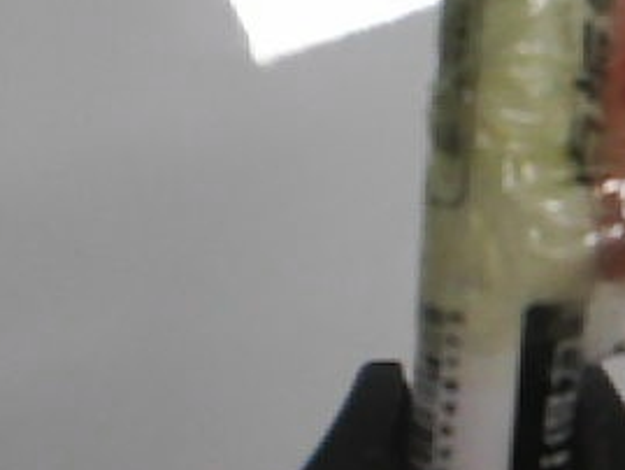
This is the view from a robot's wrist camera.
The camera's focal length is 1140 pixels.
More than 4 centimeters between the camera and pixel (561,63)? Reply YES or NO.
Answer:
YES
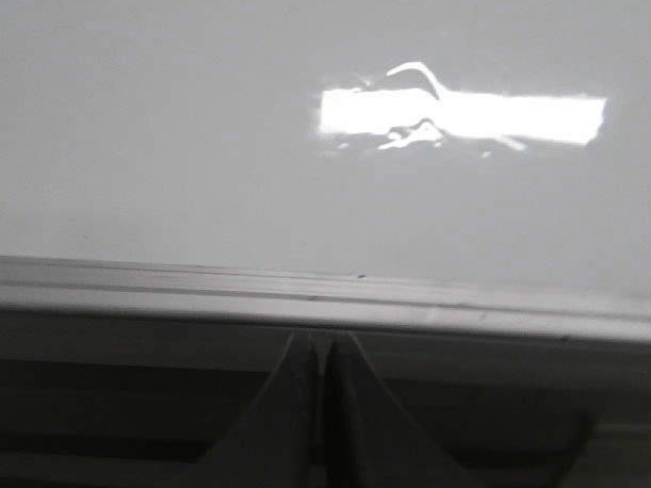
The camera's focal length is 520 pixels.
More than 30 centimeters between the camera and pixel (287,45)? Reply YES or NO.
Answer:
NO
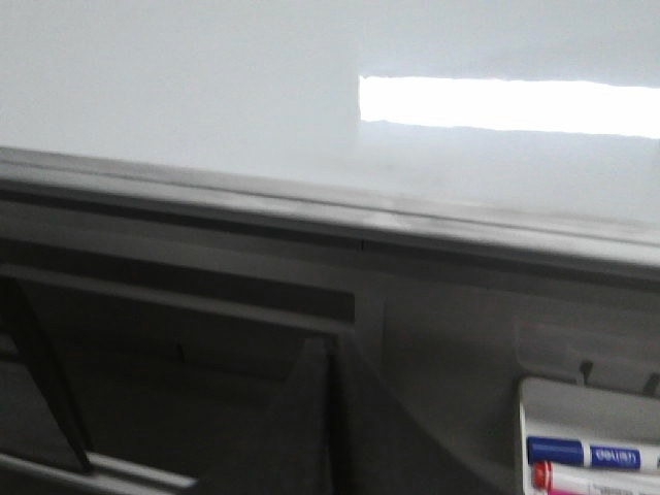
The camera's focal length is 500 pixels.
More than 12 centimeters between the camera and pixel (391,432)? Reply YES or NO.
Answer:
NO
